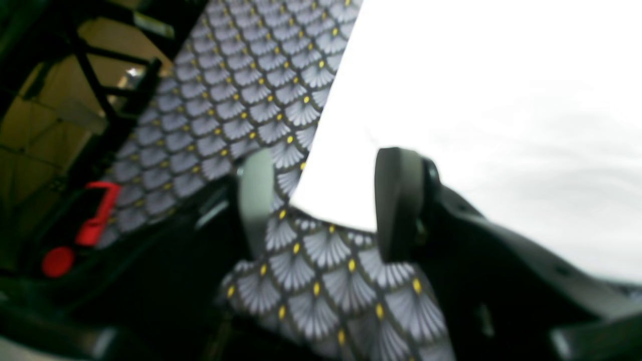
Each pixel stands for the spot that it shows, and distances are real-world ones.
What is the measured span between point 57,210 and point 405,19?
351 mm

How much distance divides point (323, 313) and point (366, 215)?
6.6 centimetres

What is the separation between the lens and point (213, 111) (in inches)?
10.46

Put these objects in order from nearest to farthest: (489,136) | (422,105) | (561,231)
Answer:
(561,231) → (489,136) → (422,105)

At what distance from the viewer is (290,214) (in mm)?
198

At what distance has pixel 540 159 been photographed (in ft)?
0.547

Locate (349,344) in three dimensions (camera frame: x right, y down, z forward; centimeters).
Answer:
(1.3, 9.2, 15.5)

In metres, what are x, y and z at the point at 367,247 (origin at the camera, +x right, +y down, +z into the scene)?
(0.027, 0.041, 0.174)

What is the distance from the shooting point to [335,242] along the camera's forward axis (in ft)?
0.592

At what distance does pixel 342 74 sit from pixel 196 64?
175 mm

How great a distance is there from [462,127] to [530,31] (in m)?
0.098

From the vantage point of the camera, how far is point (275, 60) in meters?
0.272

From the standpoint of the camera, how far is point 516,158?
0.171 meters

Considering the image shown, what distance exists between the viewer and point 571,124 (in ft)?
0.557

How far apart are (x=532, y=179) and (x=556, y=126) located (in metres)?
0.041

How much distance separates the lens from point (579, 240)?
0.475 ft

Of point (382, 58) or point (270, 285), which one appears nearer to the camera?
point (270, 285)

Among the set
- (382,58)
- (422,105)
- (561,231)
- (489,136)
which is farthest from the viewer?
(382,58)

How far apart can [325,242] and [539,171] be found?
14.0cm

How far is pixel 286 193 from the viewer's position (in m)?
0.206

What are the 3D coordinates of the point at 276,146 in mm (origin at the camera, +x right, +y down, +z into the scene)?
(-41, -31, 226)

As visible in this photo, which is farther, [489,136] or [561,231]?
[489,136]

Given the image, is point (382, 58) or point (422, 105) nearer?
point (422, 105)
